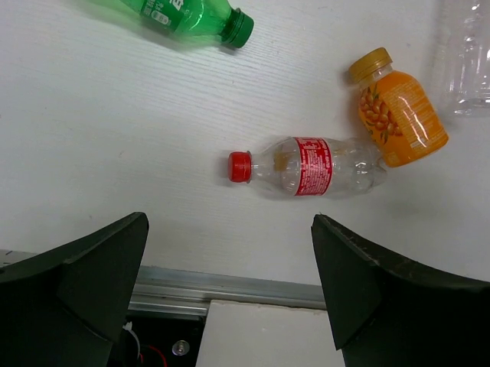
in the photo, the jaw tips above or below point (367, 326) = above
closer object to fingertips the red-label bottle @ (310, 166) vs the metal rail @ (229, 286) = red-label bottle
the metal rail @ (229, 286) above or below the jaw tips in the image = below
